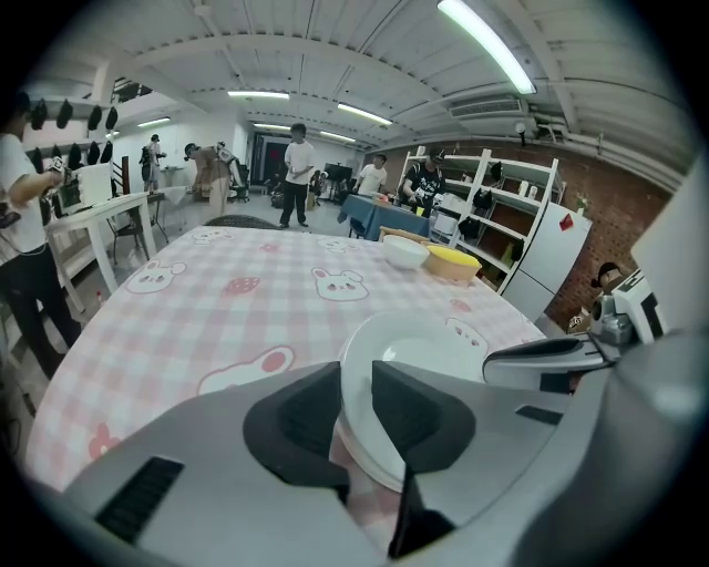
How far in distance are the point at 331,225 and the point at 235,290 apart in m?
3.749

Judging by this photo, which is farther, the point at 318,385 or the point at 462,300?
the point at 462,300

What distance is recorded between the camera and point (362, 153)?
5.912m

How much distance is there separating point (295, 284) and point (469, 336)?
0.823 ft

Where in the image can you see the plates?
[421,360]

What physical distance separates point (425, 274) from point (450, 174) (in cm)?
391.1

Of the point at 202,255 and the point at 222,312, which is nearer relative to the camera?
the point at 222,312

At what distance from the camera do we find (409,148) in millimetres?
4341

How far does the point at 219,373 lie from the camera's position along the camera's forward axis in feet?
0.316

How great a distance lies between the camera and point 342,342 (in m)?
0.155

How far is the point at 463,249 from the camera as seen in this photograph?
9.022ft

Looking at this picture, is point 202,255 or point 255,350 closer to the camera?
point 255,350

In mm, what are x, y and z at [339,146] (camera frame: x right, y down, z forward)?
(-643, -5290, 5559)

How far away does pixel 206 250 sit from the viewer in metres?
0.227

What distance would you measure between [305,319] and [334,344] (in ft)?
0.138

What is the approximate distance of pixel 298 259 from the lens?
27.4 cm

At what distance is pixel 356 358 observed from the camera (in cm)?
11.2

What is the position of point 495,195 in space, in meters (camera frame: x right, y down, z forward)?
(2.062, -1.260, 1.887)
